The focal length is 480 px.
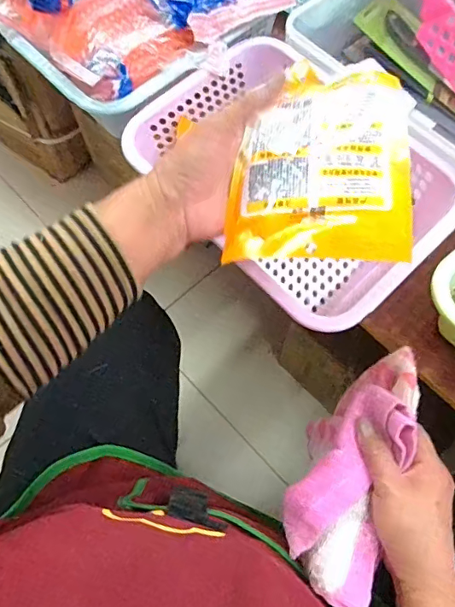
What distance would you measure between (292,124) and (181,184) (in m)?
0.112

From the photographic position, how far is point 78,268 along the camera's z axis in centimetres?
34.9

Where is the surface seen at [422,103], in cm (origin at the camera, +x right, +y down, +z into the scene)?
(24.5, -25.0, 60.2)

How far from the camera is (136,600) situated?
204mm

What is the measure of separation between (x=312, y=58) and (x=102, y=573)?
0.524m

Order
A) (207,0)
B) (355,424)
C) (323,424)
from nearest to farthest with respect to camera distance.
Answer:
(355,424) < (323,424) < (207,0)

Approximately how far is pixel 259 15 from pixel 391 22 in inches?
7.07

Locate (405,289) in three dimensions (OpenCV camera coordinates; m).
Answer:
(0.187, -0.015, 0.500)

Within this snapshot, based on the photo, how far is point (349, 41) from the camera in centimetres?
63.4

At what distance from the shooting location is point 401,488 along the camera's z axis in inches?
14.39

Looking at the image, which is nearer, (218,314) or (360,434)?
(360,434)

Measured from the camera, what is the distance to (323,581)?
0.359 m

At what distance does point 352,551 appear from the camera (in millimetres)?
370

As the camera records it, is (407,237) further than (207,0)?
No

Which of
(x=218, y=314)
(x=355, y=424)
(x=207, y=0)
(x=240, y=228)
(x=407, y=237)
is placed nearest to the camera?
(x=407, y=237)

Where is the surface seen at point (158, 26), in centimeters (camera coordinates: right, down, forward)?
(-7.3, -29.2, 51.6)

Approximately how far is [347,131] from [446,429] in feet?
1.573

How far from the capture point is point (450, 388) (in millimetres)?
462

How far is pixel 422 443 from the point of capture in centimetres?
40.7

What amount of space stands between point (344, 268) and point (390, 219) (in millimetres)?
175

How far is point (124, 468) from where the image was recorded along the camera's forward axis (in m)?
0.458

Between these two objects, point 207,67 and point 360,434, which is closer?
point 360,434

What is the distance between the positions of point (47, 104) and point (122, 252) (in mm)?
751
